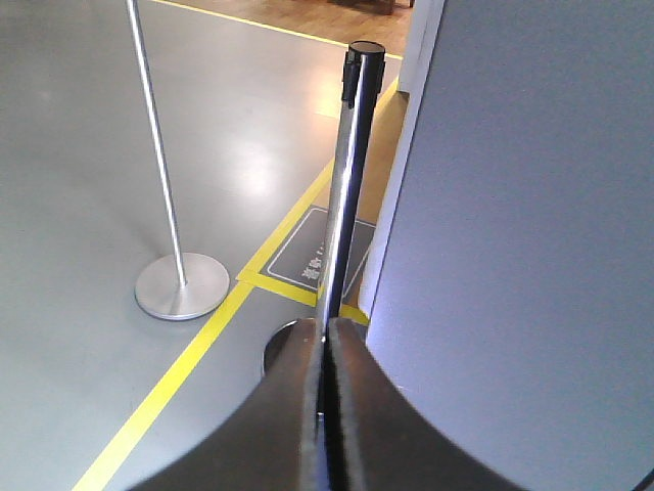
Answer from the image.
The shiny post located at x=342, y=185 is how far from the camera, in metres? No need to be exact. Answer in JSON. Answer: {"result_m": 0.97}
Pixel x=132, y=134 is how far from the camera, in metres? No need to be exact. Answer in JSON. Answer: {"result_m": 2.24}
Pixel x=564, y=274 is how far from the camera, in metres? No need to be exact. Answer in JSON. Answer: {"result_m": 0.49}
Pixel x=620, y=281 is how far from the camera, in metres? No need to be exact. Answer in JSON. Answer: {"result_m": 0.48}
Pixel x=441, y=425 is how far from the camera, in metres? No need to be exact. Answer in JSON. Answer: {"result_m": 0.68}
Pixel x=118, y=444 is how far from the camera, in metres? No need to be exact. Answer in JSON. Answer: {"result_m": 1.16}
